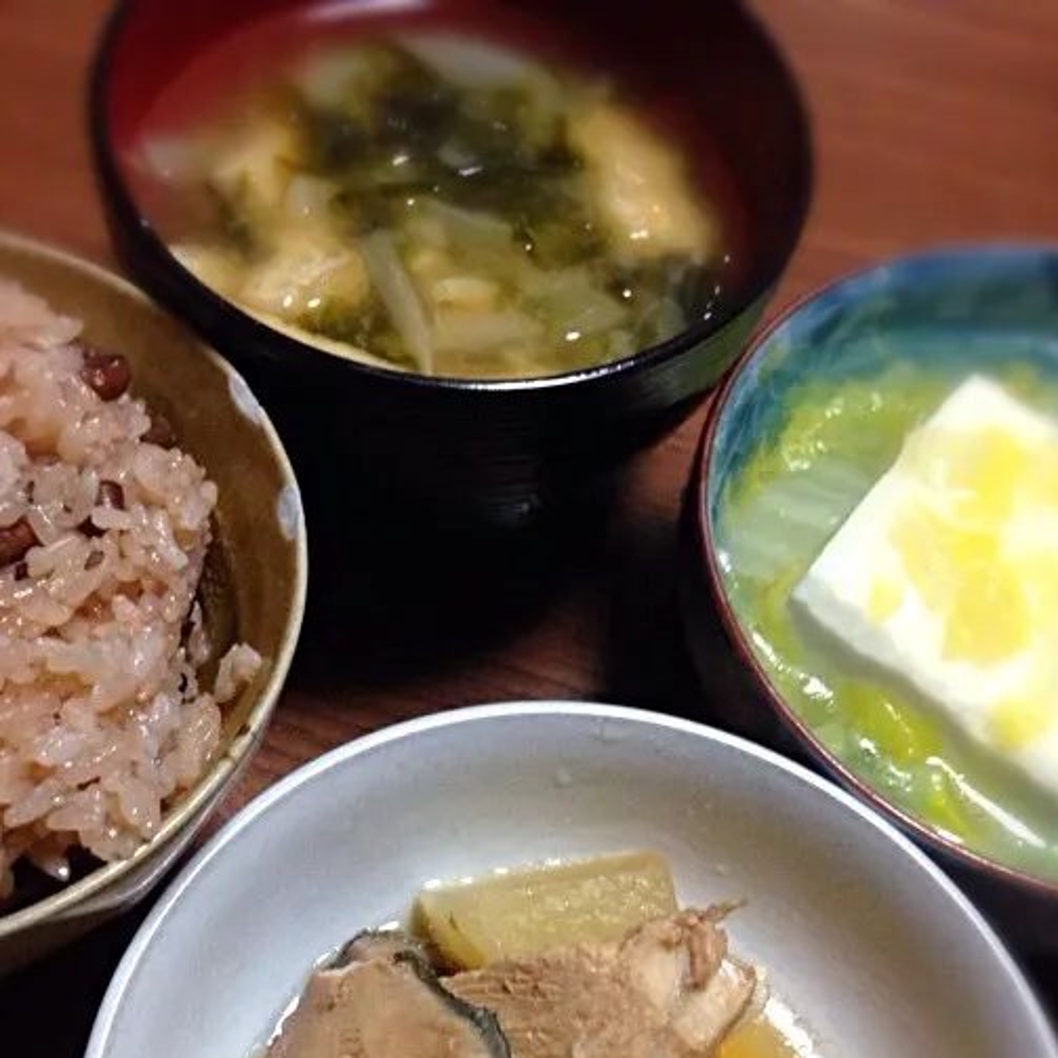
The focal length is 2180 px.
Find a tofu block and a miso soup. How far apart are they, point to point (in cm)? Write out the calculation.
Tofu block: at (1033, 592), depth: about 33.6 cm
Miso soup: at (438, 202), depth: about 34.3 cm
Offset in the image plane: about 11.1 cm
Depth offset = 34.3 - 33.6 = 0.7 cm
Straight-line distance = sqrt(offset in the image plane^2 + depth offset^2) = sqrt(11.1^2 + 0.7^2) = 11.1 cm
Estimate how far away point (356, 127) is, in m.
0.353
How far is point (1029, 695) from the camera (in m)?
0.327
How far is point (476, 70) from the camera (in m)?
0.363
